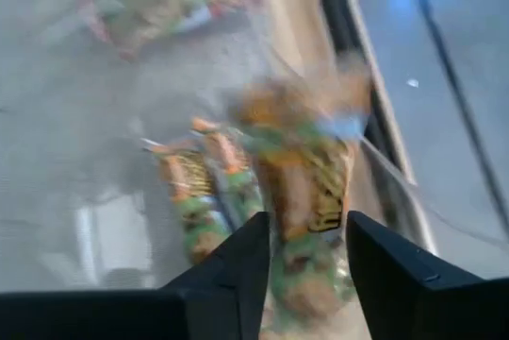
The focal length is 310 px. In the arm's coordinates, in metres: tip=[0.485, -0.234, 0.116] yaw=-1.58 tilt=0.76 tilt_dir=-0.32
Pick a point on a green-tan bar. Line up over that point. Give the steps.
Green-tan bar: at (307, 212)
Going straight down, the gripper lands at: (292, 232)
Gap right in the image ≈ 0.005 m
Gap up in the image ≈ 0.007 m
Image right, in the arm's axes = (cos(yaw), sin(yaw)) = (cos(-1.58), sin(-1.58)) = (-0.009, -1.000)
Image up, in the arm's axes = (-sin(yaw), cos(yaw)) = (1.000, -0.009)
Move = gap right × image right + gap up × image up = 0.005 × (-0.009, -1.000) + 0.007 × (1.000, -0.009) = (0.007, -0.005) m
Goal = tip + move = (0.485, -0.234) + (0.007, -0.005) = (0.492, -0.239) m
Length of the move = √(0.007² + (-0.005)²) = 0.009 m
Lined up already (within 0.02 m)? 0.009 < 0.02, so yes
